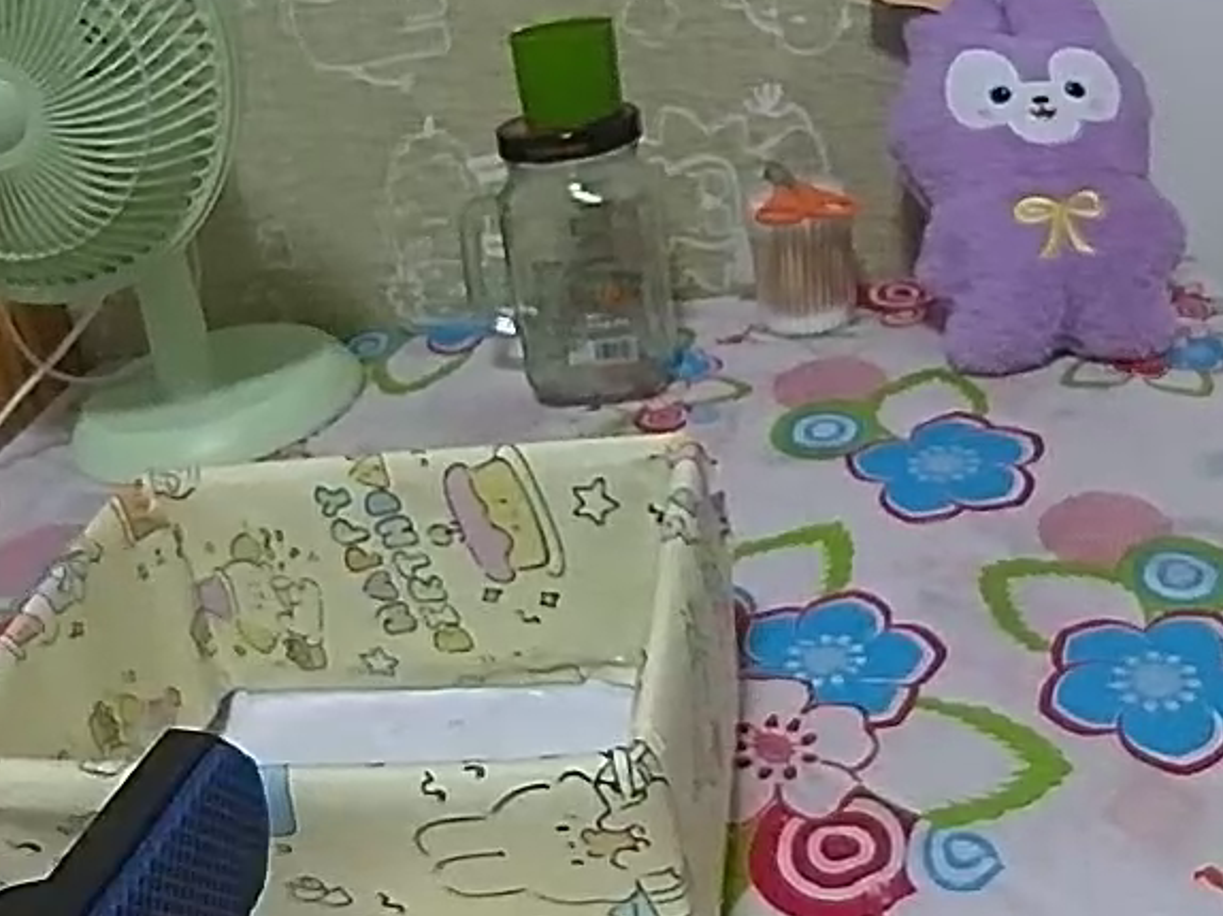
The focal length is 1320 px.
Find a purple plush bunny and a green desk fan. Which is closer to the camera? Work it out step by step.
Purple plush bunny: pixel (1025, 107), depth ≈ 65.2 cm
Green desk fan: pixel (30, 50), depth ≈ 48.9 cm
Depths: 48.9 < 65.2
Closer to the camera: green desk fan
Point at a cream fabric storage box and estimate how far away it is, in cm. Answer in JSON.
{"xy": [552, 561], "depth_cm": 40.8}
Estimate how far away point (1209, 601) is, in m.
0.455
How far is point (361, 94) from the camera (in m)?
0.735
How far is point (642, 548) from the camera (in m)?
0.408
